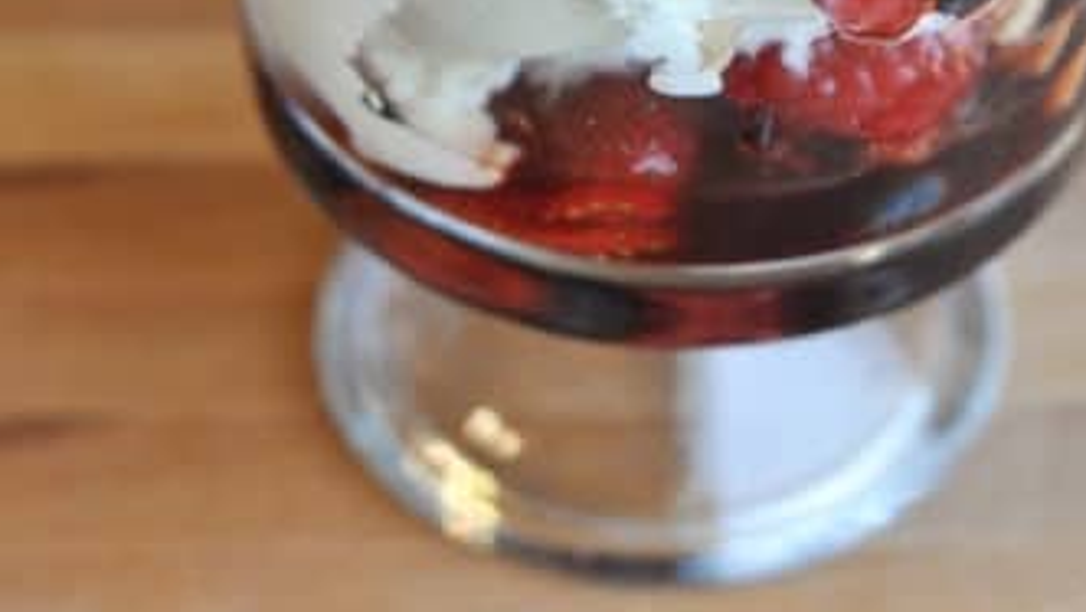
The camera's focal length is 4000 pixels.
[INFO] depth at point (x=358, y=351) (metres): 0.467
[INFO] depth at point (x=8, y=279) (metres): 0.467
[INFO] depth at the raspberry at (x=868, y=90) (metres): 0.380
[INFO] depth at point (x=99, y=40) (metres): 0.495
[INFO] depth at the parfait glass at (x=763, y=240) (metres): 0.398
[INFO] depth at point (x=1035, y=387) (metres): 0.461
